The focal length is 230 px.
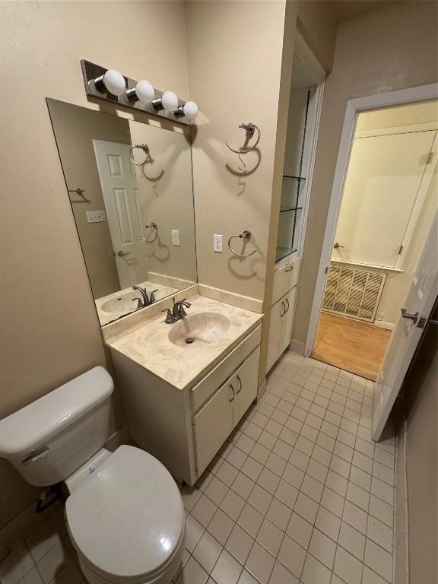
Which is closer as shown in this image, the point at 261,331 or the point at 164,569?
the point at 164,569

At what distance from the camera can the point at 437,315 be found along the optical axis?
1.38 meters

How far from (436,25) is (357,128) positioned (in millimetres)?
1226

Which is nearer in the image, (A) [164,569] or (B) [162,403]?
(A) [164,569]

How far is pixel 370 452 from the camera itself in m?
1.46

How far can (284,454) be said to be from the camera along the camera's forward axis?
144 centimetres

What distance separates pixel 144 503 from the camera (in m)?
0.85

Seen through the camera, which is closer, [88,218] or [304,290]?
[88,218]

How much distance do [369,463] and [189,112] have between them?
2.21 meters

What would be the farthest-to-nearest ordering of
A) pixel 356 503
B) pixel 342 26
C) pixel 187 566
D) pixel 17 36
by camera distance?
pixel 342 26, pixel 356 503, pixel 187 566, pixel 17 36

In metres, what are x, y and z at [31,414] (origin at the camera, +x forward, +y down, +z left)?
(0.91, 0.48, 0.73)

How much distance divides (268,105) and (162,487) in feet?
5.50

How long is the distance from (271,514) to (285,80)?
208cm

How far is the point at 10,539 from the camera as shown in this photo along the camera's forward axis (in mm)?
1067

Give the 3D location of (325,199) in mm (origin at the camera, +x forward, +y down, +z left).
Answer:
(1774, -705, -816)

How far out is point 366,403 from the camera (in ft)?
5.87

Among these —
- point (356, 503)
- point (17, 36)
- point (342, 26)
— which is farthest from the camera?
point (342, 26)

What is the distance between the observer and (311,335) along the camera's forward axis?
220cm

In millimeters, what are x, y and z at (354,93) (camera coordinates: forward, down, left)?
(1506, -1283, -879)

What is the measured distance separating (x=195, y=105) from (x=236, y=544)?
212 centimetres

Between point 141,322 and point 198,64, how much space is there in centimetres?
142

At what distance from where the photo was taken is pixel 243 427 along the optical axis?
161cm

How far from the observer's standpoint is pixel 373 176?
95.5 inches
